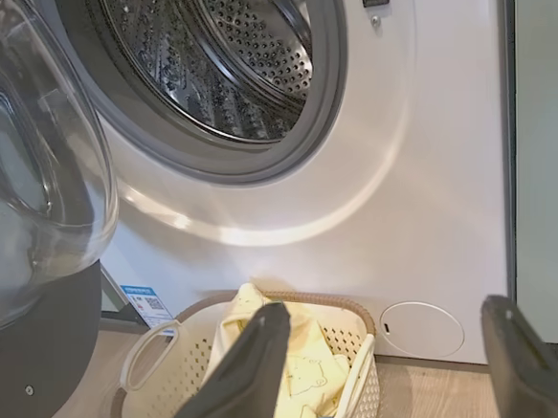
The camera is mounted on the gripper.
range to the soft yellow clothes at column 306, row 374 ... 0.582m
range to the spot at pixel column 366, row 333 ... 0.564m
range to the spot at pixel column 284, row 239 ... 0.596m
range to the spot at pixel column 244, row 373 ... 0.086m
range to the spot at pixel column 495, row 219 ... 0.442m
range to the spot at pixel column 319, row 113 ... 0.481m
